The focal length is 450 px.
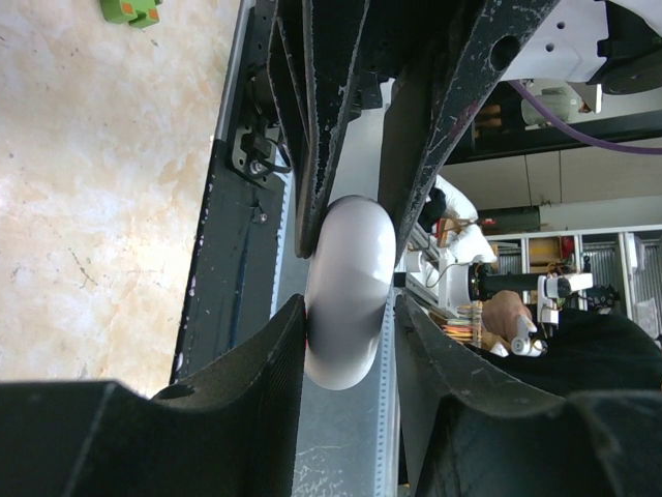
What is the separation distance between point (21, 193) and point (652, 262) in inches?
158.08

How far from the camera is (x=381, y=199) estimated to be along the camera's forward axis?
16.2cm

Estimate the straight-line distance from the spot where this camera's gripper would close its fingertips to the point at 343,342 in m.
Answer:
0.014

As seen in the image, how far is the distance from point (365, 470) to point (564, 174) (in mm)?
4086

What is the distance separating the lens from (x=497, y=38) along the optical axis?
117mm

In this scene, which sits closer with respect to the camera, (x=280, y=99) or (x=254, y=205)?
(x=280, y=99)

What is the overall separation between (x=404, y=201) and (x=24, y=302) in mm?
249

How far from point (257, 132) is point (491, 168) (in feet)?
13.506

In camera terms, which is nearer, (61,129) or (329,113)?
(329,113)

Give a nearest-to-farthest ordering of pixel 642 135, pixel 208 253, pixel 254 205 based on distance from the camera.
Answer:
pixel 208 253, pixel 254 205, pixel 642 135

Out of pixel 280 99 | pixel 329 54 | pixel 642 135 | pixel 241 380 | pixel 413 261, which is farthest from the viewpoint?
pixel 642 135

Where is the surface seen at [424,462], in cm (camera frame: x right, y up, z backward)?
(1.8, -4.0, -8.2)

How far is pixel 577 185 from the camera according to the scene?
401.8 centimetres

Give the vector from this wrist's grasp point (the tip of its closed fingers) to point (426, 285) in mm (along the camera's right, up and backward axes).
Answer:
(208, -63, -846)

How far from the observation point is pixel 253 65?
0.474m

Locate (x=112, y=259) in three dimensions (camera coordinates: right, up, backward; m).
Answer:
(-0.157, -0.008, -0.329)

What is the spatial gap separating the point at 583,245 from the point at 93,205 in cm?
394.3

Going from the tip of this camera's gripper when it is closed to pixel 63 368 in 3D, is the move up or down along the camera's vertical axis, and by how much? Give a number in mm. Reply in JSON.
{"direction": "down", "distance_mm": 57}

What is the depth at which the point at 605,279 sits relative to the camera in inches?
135.31

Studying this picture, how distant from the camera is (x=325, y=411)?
1.927ft

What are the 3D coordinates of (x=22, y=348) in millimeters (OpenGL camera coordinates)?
(-182, -59, -270)

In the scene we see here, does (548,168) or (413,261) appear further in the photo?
(548,168)

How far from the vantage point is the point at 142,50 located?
36.2 centimetres

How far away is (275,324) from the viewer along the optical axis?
0.116 m

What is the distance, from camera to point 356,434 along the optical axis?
666 millimetres

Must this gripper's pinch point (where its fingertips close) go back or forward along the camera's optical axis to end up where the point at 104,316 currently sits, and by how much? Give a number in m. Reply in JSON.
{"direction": "forward", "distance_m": 0.171}

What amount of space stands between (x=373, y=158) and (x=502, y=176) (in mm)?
3767
